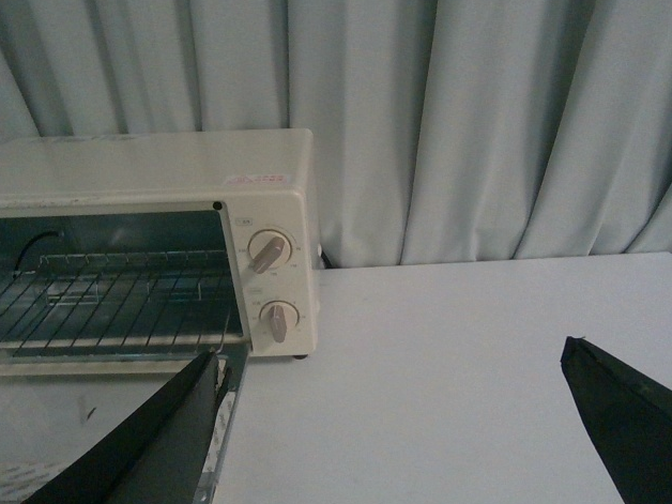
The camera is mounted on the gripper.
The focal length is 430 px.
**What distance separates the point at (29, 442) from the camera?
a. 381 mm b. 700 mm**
a

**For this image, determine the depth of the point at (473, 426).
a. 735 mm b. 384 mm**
b

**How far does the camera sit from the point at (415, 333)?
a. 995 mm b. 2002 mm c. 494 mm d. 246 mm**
c

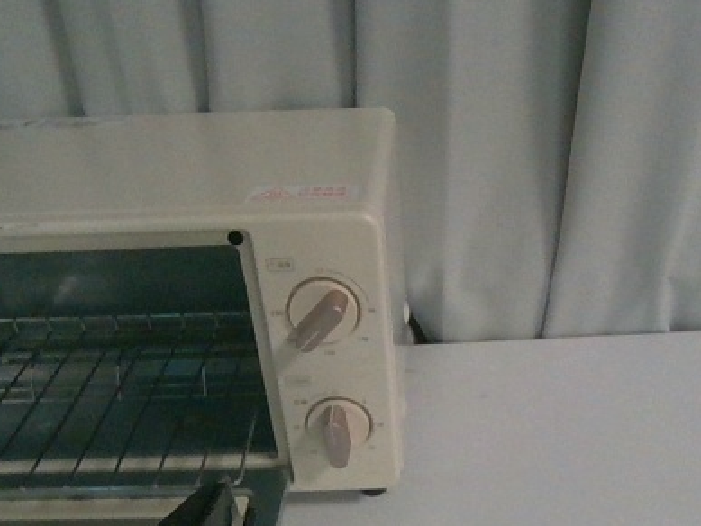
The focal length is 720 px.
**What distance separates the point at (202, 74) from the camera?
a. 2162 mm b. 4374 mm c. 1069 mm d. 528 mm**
d

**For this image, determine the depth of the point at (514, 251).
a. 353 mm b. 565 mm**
b

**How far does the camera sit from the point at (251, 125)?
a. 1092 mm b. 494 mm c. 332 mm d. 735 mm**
b

